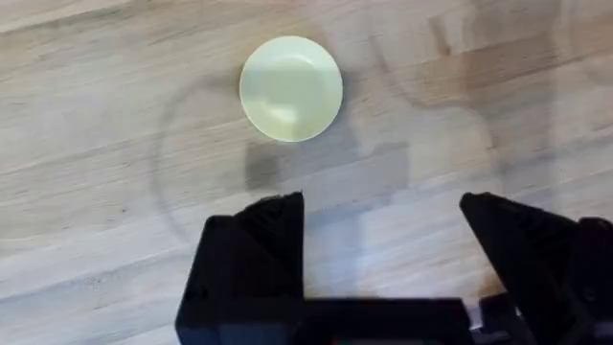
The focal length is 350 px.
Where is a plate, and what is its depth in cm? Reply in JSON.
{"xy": [290, 88], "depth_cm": 39.3}
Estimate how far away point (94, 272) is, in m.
0.413
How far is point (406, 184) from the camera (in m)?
0.429
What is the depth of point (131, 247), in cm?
41.2
